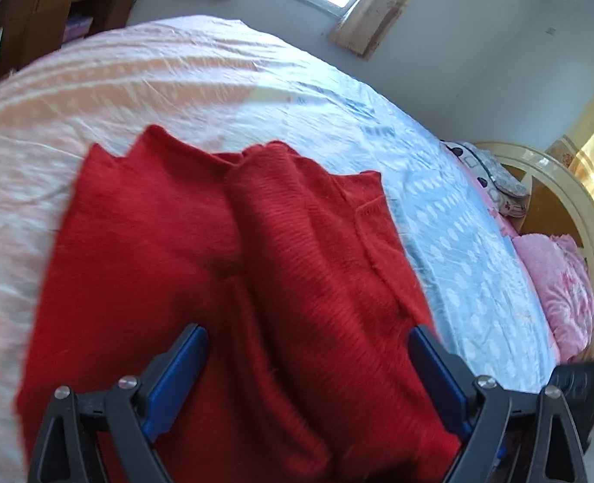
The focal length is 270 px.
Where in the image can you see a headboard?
[574, 201]

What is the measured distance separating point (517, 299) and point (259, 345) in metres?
0.679

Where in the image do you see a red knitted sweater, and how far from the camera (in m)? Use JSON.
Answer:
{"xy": [236, 271], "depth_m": 0.142}

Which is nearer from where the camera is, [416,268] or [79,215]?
[79,215]

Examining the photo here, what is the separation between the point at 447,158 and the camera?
3.461 feet

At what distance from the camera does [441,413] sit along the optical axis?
6.7 cm

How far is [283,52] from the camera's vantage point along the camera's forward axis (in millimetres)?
754

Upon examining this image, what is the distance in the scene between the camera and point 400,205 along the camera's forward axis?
0.383 metres

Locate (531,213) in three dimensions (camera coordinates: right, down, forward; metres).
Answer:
(1.350, -0.189, 1.089)

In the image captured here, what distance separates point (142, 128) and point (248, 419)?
0.240m

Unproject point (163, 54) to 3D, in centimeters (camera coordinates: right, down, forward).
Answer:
(-21.8, -30.4, 31.2)

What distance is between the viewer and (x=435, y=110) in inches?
73.97

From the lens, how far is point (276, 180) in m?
0.143

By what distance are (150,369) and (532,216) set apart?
1.731 m

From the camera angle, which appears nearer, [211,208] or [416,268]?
[211,208]

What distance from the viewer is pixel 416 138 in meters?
0.871

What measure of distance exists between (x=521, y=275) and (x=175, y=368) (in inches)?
37.97

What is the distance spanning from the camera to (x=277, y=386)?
99 mm

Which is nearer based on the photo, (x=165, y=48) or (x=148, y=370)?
(x=148, y=370)
